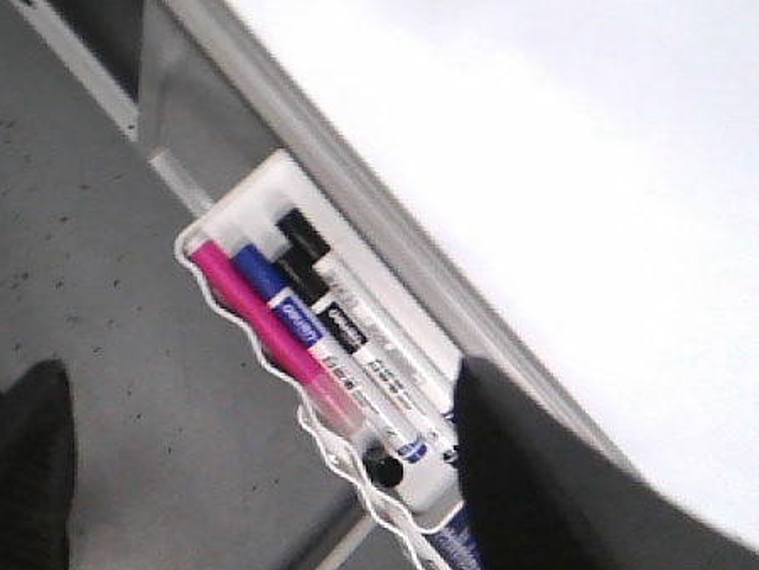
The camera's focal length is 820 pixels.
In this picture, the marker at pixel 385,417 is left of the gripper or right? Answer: Right, as far as I can tell.
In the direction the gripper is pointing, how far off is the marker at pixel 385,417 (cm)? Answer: The marker at pixel 385,417: 26.0 centimeters.
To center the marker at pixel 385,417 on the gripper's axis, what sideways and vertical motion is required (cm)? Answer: Go 6.1 centimeters to the right and 18.7 centimeters down.
